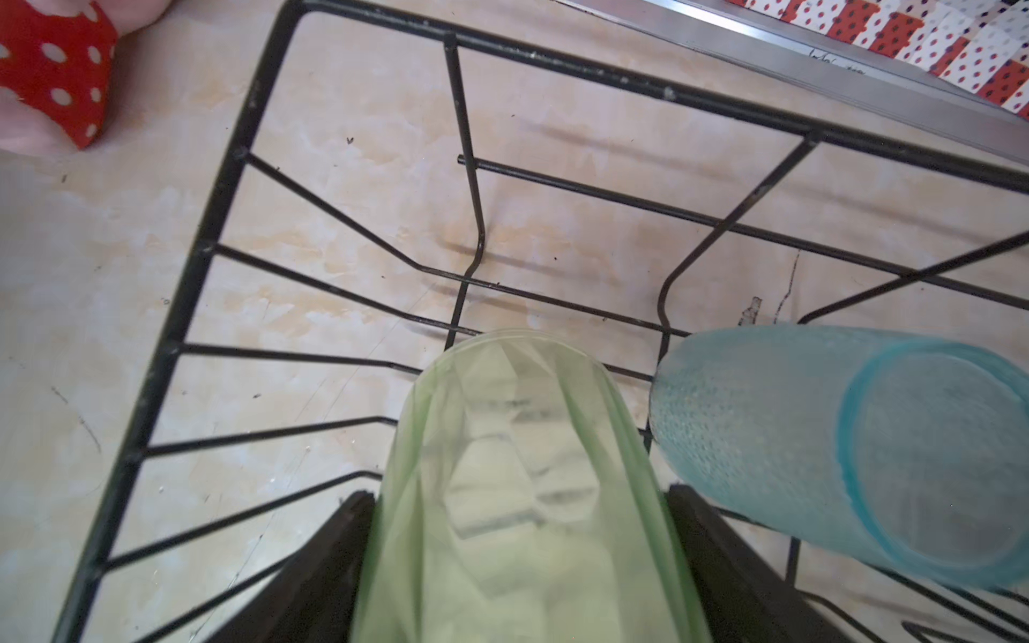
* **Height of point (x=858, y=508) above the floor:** 12.0 cm
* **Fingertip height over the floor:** 11.0 cm
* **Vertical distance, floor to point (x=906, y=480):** 12.3 cm
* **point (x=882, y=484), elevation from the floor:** 12.2 cm
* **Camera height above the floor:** 21.0 cm
